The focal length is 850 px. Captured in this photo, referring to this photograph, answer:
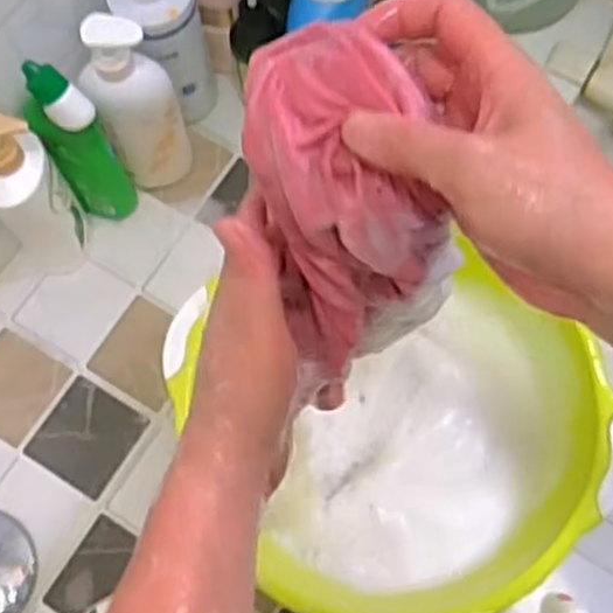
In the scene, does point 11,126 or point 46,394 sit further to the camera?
point 46,394

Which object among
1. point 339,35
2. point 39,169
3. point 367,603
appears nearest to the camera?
point 339,35

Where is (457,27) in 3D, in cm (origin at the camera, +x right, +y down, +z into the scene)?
(5.7, -10.5, 31.3)

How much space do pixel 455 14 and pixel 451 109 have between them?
4.0cm

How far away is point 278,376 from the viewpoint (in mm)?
371

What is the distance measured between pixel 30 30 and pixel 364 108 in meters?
0.56

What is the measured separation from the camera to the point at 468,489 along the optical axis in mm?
801

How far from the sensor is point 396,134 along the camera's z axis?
1.009ft

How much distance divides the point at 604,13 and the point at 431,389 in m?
0.54

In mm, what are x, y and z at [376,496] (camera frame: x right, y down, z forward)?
(65, 174, 799)

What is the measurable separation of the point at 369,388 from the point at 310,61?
55.9 cm

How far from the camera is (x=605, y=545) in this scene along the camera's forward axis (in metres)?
0.82

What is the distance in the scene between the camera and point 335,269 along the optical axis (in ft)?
1.28

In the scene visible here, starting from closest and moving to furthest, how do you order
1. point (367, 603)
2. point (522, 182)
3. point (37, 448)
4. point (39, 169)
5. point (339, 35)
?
1. point (522, 182)
2. point (339, 35)
3. point (367, 603)
4. point (39, 169)
5. point (37, 448)

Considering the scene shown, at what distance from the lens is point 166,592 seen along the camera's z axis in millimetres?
340

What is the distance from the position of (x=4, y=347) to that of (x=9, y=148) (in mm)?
245

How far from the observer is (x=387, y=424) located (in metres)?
0.84

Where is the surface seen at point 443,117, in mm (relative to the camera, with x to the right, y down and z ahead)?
(57, -79, 347)

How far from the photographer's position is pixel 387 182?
1.103 feet

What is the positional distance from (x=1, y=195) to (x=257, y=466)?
19.97 inches

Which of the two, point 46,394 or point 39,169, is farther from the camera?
point 46,394

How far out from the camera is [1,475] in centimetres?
87.3

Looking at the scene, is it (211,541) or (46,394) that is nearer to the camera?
(211,541)
